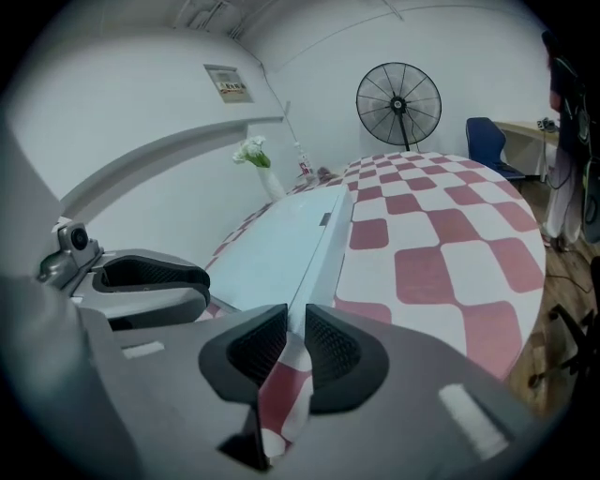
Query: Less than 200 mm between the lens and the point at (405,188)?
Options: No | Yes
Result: No
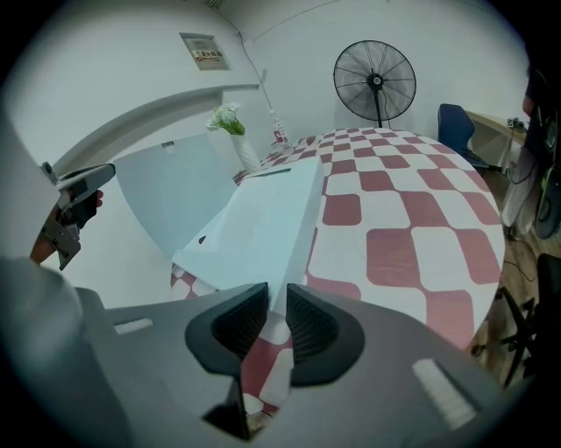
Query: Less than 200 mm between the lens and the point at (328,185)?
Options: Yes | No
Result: No
